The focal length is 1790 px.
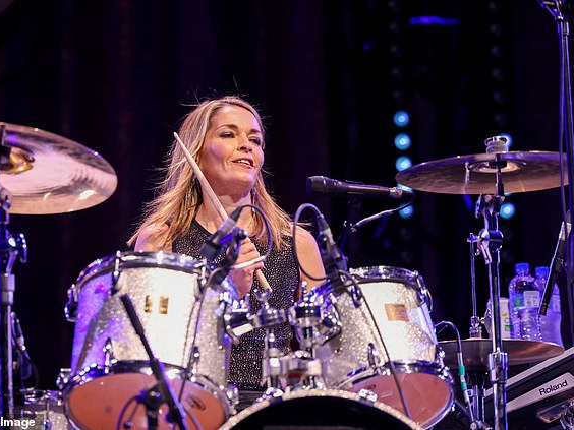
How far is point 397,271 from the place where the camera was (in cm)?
554

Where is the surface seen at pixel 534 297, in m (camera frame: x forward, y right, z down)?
(8.60, 1.19, 0.40)

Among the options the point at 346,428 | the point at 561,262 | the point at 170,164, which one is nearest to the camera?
the point at 346,428

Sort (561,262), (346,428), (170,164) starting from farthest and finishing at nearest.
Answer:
(170,164), (561,262), (346,428)

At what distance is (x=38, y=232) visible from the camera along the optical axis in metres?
9.23

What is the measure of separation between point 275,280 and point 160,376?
2542 millimetres

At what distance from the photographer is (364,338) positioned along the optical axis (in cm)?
525

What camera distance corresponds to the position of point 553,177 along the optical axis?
733cm

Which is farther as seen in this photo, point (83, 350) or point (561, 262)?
point (561, 262)

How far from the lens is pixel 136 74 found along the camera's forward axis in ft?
32.4

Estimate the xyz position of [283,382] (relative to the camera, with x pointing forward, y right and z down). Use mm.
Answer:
(4902, -10, 460)

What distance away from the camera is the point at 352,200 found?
18.8 feet

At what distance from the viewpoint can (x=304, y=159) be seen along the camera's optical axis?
9.97 meters

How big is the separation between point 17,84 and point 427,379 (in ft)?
14.3

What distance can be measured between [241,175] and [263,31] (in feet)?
9.29

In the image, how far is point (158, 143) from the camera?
9.75 metres

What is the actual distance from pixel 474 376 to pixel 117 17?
3.69m

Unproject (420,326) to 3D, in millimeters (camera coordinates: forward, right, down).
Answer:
(5486, 410, 343)

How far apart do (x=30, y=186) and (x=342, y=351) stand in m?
1.31

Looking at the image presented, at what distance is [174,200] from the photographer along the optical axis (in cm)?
772

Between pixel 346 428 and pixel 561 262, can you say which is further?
pixel 561 262

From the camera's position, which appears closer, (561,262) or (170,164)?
(561,262)

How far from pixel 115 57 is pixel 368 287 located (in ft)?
15.3
